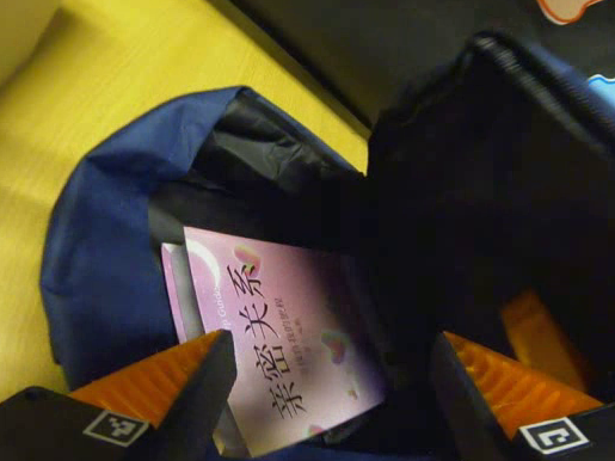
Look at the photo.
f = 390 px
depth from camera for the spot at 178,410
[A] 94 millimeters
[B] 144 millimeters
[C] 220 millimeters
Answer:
A
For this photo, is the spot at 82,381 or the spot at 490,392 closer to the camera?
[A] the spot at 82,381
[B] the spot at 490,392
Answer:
B
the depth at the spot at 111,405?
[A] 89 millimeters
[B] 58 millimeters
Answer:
A
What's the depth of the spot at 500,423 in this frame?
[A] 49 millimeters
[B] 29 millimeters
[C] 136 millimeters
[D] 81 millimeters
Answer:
D
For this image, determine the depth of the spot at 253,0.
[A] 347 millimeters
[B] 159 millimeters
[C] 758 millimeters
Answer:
A
